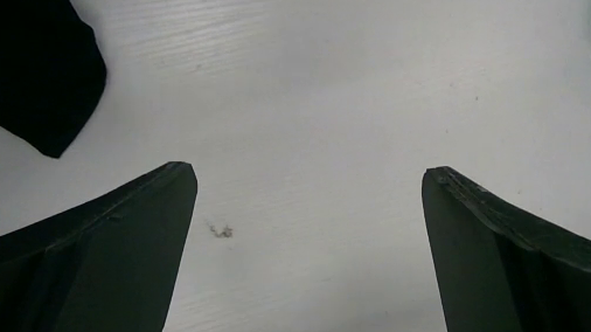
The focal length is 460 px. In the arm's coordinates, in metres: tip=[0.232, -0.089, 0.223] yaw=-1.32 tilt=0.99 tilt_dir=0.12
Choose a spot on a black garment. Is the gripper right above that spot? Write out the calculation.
Black garment: pixel (28, 61)
Spot straight below the gripper: (267, 168)
Gap right in the picture ≈ -0.164 m
Gap up in the picture ≈ 0.073 m
Picture right, in the arm's axes = (cos(yaw), sin(yaw)) = (cos(-1.32), sin(-1.32)) = (0.248, -0.969)
Picture up, in the arm's axes = (-sin(yaw), cos(yaw)) = (0.969, 0.248)
Move = gap right · picture right + gap up · picture up = -0.164 · (0.248, -0.969) + 0.073 · (0.969, 0.248) = (0.030, 0.177) m
Goal = tip + move = (0.232, -0.089) + (0.030, 0.177) = (0.262, 0.088) m
Length of the move = √(0.030² + 0.177²) = 0.180 m
Lined up (within 0.02 m)? 0.180 ≥ 0.02, so no
